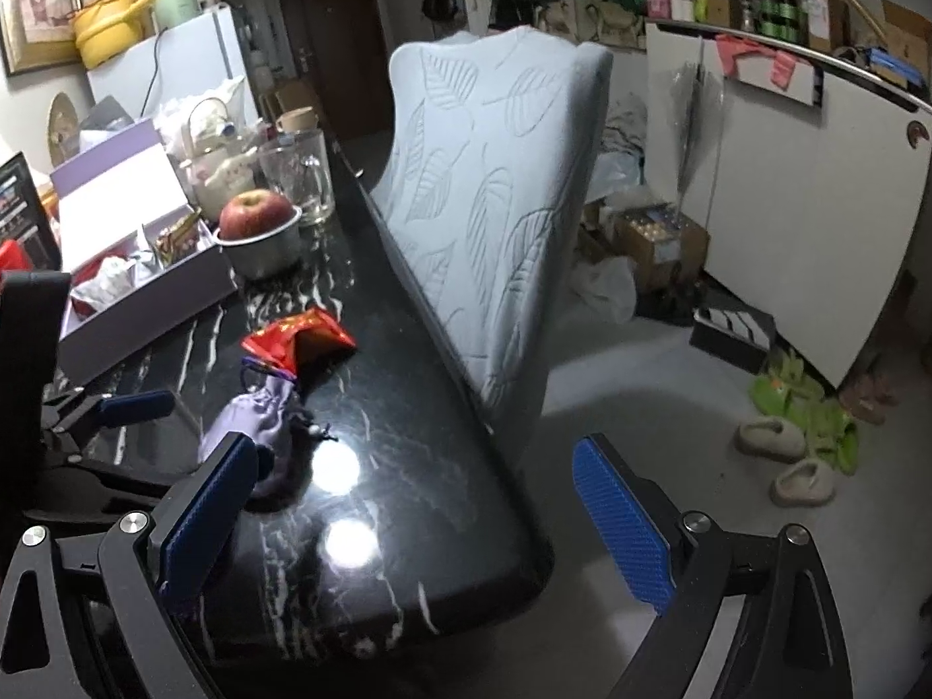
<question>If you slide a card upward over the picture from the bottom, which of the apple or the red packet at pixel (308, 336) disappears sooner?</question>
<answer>The red packet</answer>
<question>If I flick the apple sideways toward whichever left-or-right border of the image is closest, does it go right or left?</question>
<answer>Left</answer>
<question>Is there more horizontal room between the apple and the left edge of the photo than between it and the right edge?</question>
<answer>No</answer>
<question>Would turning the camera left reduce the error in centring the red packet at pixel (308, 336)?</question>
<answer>Yes</answer>
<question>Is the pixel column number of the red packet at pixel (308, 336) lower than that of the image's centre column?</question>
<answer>Yes</answer>
